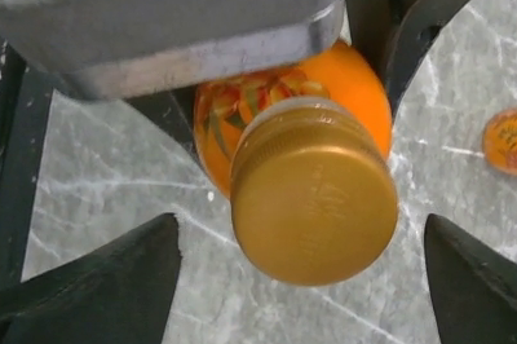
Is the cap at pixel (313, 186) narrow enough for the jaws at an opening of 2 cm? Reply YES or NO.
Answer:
NO
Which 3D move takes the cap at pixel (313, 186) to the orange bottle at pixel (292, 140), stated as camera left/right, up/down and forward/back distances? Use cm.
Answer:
0.5 cm to the left / 1.0 cm up / 0.1 cm back
